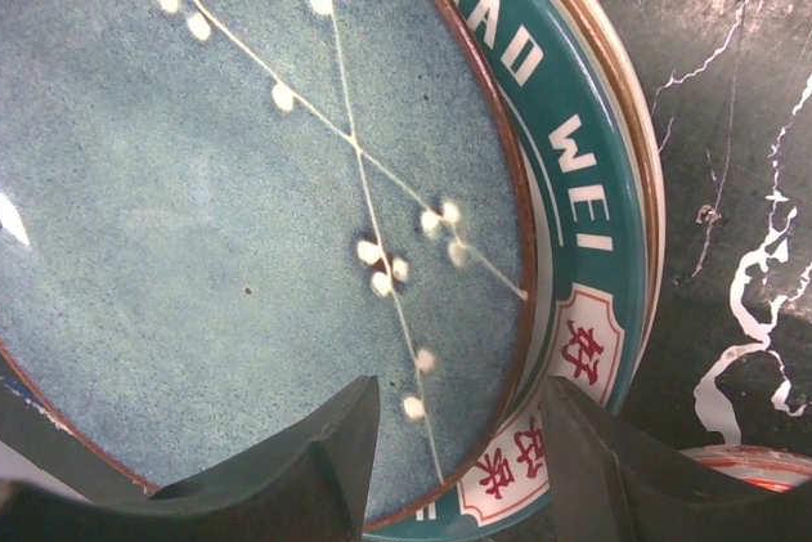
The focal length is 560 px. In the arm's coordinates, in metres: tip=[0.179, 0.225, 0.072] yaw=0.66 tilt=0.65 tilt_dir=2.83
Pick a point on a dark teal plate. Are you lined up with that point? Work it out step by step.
Dark teal plate: pixel (236, 258)
Spot straight below the gripper: (455, 362)
Offset right in the picture: about -0.082 m
Offset up in the picture: about 0.022 m
Picture right, in the arm's axes = (cos(yaw), sin(yaw)) = (cos(0.66), sin(0.66)) = (0.790, 0.613)
Picture up, in the arm's axes = (-sin(yaw), cos(yaw)) = (-0.613, 0.790)
Move = offset right * picture right + offset up * picture up = -0.082 * (0.790, 0.613) + 0.022 * (-0.613, 0.790) = (-0.078, -0.033) m
Target = tip + move = (0.179, 0.225) + (-0.078, -0.033) = (0.101, 0.192) m
Length of the move = sqrt((-0.078)^2 + (-0.033)^2) = 0.085 m
Lined up (within 0.02 m)? 0.085 >= 0.02, so no
